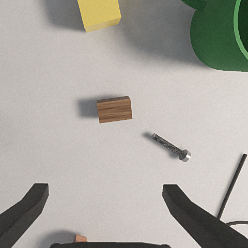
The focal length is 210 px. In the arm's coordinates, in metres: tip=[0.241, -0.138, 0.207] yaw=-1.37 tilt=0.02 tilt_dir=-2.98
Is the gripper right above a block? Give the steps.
Block: at (114, 109)
Where the gripper would land: (103, 130)
Offset right in the image ≈ 0.011 m
Offset up in the image ≈ 0.031 m
Image right, in the arm's axes = (cos(yaw), sin(yaw)) = (cos(-1.37), sin(-1.37)) = (0.199, -0.980)
Image up, in the arm's axes = (-sin(yaw), cos(yaw)) = (0.980, 0.199)
Move = offset right · image right + offset up · image up = 0.011 · (0.199, -0.980) + 0.031 · (0.980, 0.199) = (0.033, -0.005) m
Goal = tip + move = (0.241, -0.138) + (0.033, -0.005) = (0.274, -0.143) m
Distance to move = √(0.033² + (-0.005)²) = 0.033 m
Lined up (within 0.02 m)? 0.033 ≥ 0.02, so no
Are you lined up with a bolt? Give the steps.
Bolt: at (173, 148)
Where the gripper would land: (103, 130)
Offset right in the image ≈ 0.085 m
Offset up in the image ≈ -0.018 m
Image right, in the arm's axes = (cos(yaw), sin(yaw)) = (cos(-1.37), sin(-1.37)) = (0.199, -0.980)
Image up, in the arm's axes = (-sin(yaw), cos(yaw)) = (0.980, 0.199)
Move = offset right · image right + offset up · image up = 0.085 · (0.199, -0.980) + (-0.018) · (0.980, 0.199) = (-0.001, -0.087) m
Goal = tip + move = (0.241, -0.138) + (-0.001, -0.087) = (0.240, -0.225) m
Distance to move = √((-0.001)² + (-0.087)²) = 0.087 m
Lined up (within 0.02 m)? 0.087 ≥ 0.02, so no
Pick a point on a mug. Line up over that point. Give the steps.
Mug: at (224, 36)
Where the gripper would land: (103, 130)
Offset right in the image ≈ 0.096 m
Offset up in the image ≈ 0.103 m
Image right, in the arm's axes = (cos(yaw), sin(yaw)) = (cos(-1.37), sin(-1.37)) = (0.199, -0.980)
Image up, in the arm's axes = (-sin(yaw), cos(yaw)) = (0.980, 0.199)
Move = offset right · image right + offset up · image up = 0.096 · (0.199, -0.980) + 0.103 · (0.980, 0.199) = (0.120, -0.074) m
Goal = tip + move = (0.241, -0.138) + (0.120, -0.074) = (0.361, -0.212) m
Distance to move = √(0.120² + (-0.074)²) = 0.141 m
Lined up to begin with (within 0.02 m)? 0.141 ≥ 0.02, so no
